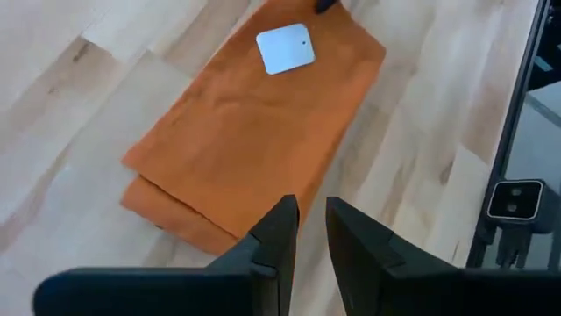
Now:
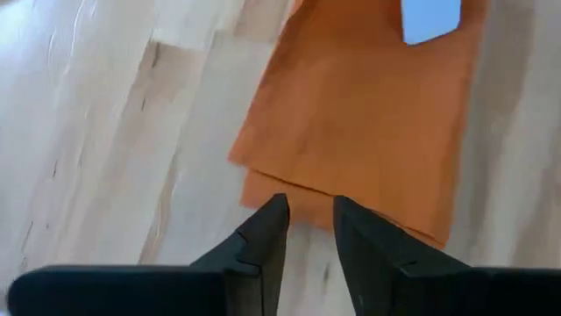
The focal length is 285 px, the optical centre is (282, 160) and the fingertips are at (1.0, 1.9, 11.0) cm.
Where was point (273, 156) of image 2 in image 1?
[163, 169]
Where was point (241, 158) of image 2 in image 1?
[134, 163]
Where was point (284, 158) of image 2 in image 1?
[172, 172]
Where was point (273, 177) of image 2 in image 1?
[157, 187]
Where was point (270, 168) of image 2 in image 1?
[157, 178]
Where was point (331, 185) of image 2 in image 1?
[204, 205]
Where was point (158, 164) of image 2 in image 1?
[47, 150]
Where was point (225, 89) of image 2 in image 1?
[139, 101]
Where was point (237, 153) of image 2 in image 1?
[132, 157]
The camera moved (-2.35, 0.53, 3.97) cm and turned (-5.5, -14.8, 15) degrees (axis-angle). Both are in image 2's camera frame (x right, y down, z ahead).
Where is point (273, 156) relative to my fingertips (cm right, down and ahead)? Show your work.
Match in image 1: (163, 169)
Lens distortion: small
Corrected for the turn = (163, 169) rotated by (5.5, 14.8, -15) degrees = (244, 161)
Shift in x = 244 - 273 = -29 px
Pixels from centre = 244 - 282 = -38 px
Depth = (focal length * move right - pixels from centre * move ahead) / shift = (285 * (-2.35) - (-38) * 3.97) / (-29) = (-669.75 - (-150.86)) / (-29) = -518.89 / (-29) = 17.9 cm
Right of the camera = (x - centre x) * depth / focal length = (273 - 282) * 17.9 / 285 = -0.6 cm
Down from the camera = (y - centre y) * depth / focal length = (156 - 160) * 17.9 / 285 = -0.3 cm
From the fingertips = (right, down, depth) - fingertips = (-0.6, -0.3, 17.9) - (1.0, 1.9, 11.0) = (-1.6, -2.2, 6.9) cm
Between the fingers? no
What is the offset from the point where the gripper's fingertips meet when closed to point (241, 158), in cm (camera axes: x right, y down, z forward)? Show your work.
Match in image 1: (134, 163)
Lens distortion: small
Corrected for the turn = (134, 163) rotated by (5.5, 14.8, -15) degrees = (219, 162)
Shift in x = 219 - 241 = -22 px
Pixels from centre = 219 - 282 = -63 px
Depth = (focal length * move right - pixels from centre * move ahead) / shift = (285 * (-2.35) - (-63) * 3.97) / (-22) = (-669.75 - (-250.11)) / (-22) = -419.64 / (-22) = 19.1 cm
Right of the camera = (x - centre x) * depth / focal length = (241 - 282) * 19.1 / 285 = -2.7 cm
Down from the camera = (y - centre y) * depth / focal length = (158 - 160) * 19.1 / 285 = -0.1 cm
From the fingertips = (right, down, depth) - fingertips = (-2.7, -0.1, 19.1) - (1.0, 1.9, 11.0) = (-3.7, -2.0, 8.1) cm
Between the fingers? no
